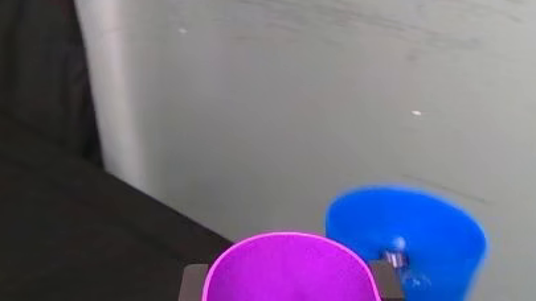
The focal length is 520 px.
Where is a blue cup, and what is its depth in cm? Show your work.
Position in the image: (376, 219)
Edge pixels: (357, 188), (469, 289)
Span in the image = √((469 - 357)² + (289 - 188)²) = 151 px
Real span ≈ 6.0 cm
Distance = focal length · real span / span in the image = 520 · 6.0 / 151 = 20.7 cm
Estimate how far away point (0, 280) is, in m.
0.42
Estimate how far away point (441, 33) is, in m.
0.59
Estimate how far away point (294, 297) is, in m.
0.17
